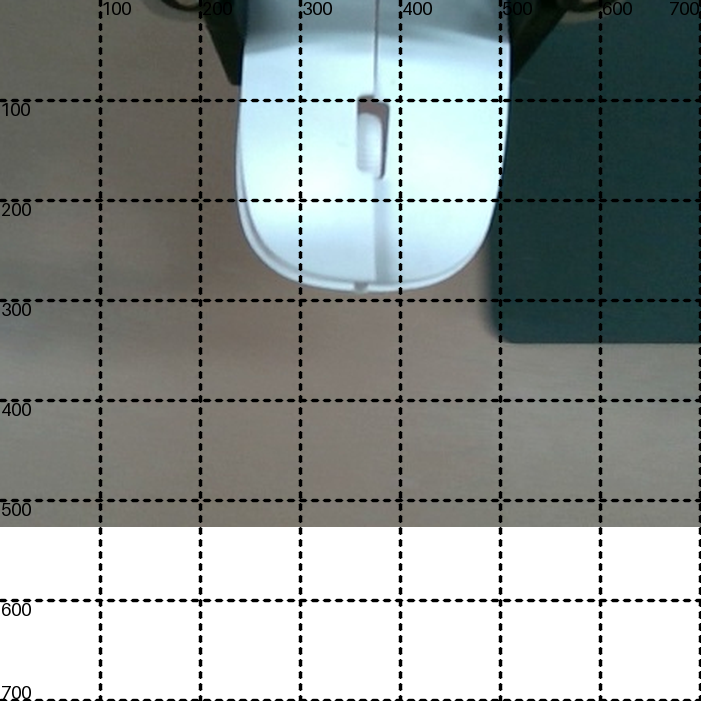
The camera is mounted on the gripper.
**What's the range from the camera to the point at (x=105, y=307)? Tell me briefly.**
0.23 m, roughly.

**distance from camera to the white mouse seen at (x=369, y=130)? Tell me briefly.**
Depth: 0.12 m.

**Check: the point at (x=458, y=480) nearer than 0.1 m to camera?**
No.

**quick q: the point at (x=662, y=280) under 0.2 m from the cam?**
No.

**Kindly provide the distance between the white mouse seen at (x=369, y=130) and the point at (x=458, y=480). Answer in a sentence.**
My estimate is 0.15 m.

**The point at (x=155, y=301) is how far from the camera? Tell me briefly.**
Looks like 0.23 m.

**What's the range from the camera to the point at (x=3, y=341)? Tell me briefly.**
Depth: 0.23 m.

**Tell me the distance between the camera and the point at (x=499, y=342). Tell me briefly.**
0.24 m from the camera.

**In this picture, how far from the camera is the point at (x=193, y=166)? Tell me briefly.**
Maybe 0.24 m.

